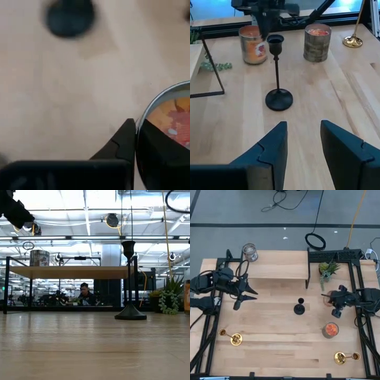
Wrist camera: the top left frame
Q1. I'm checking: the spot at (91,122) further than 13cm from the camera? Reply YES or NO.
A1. YES

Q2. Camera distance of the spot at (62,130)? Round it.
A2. 19cm

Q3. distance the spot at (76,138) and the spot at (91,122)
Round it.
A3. 2cm

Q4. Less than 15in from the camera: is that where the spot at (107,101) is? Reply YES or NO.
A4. YES

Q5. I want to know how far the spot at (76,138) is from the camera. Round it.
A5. 18cm

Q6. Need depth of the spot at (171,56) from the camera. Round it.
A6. 20cm

